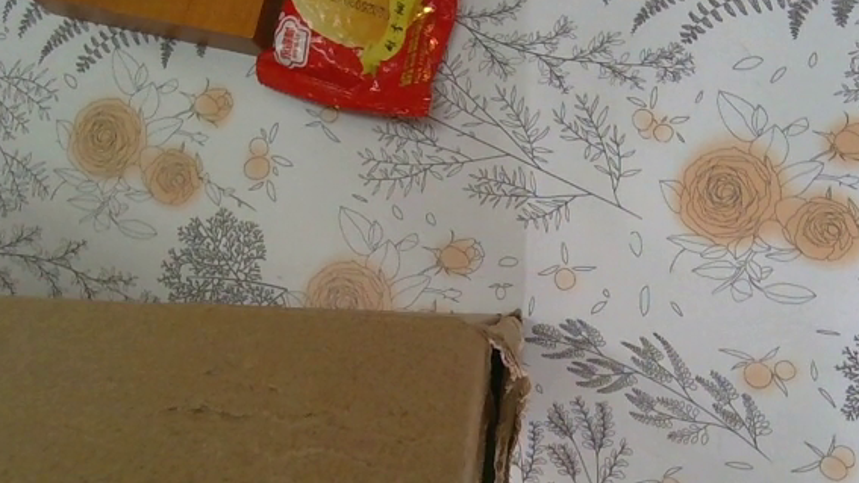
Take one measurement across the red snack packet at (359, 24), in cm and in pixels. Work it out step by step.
Real span ≈ 7.4 cm
Opposite edges: (280, 13), (448, 37)
Span in the image = √((448 - 280)² + (37 - 13)²) = 170 px
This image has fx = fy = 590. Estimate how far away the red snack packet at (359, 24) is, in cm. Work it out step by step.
Distance from the camera = focal length · real span / span in the image = 590 · 7.4 / 170 = 25.7 cm
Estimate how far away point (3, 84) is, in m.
0.295
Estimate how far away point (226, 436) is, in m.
0.079
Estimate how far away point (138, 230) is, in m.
0.283
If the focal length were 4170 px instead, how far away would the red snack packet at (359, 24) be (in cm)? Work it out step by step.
Distance from the camera = focal length · real span / span in the image = 4170 · 7.4 / 170 = 181.5 cm
